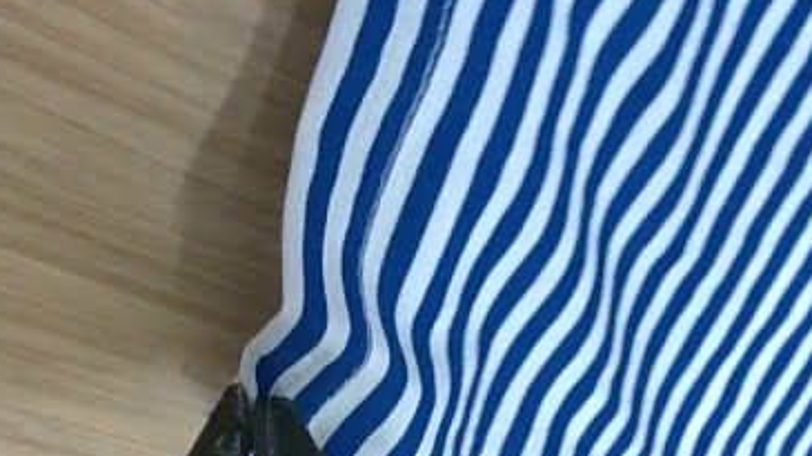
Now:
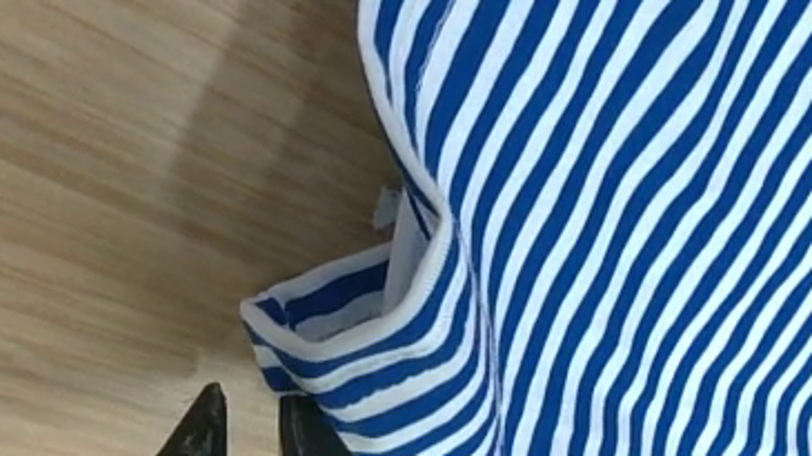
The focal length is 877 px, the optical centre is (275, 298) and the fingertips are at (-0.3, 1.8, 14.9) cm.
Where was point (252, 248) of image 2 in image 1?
[237, 315]
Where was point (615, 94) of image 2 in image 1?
[595, 166]
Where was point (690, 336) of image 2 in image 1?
[683, 390]
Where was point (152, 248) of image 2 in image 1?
[143, 321]
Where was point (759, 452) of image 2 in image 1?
out of view
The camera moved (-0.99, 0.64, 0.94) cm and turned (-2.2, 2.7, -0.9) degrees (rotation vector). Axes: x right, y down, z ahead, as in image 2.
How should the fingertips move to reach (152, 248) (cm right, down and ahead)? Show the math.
In image 1: (143, 321)
Lens distortion: small
With the camera's turn undone = (143, 321) rotated by (2.2, -2.7, 0.9) degrees = (100, 285)
Parallax in x = 100 - 152 = -52 px
Pixels from centre = 100 - 275 = -175 px
Depth = (focal length × move right - pixels from centre × move ahead) / parallax = (877 × (-0.99) - (-175) × 0.94) / (-52) = (-868.23 - (-164.5)) / (-52) = -703.73 / (-52) = 13.5 cm
Right of the camera = (x - centre x) × depth / focal length = (152 - 275) × 13.5 / 877 = -1.9 cm
Down from the camera = (y - centre y) × depth / focal length = (248 - 298) × 13.5 / 877 = -0.8 cm
Offset = (right, down, depth) - fingertips = (-1.9, -0.8, 13.5) - (-0.3, 1.8, 14.9) = (-1.6, -2.6, -1.4) cm
Between the fingers? no
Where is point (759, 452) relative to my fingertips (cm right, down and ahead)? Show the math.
In image 1: out of view, so can't triangulate
Depth ≈ 21.2 cm
Right of the camera = (x - centre x) × depth / focal length = (759 - 275) × 21.2 / 877 = 11.7 cm
Down from the camera = (y - centre y) × depth / focal length = (452 - 298) × 21.2 / 877 = 3.7 cm
Offset = (right, down, depth) - fingertips = (11.7, 3.7, 21.2) - (-0.3, 1.8, 14.9) = (12.0, 1.9, 6.3) cm
Between the fingers? no
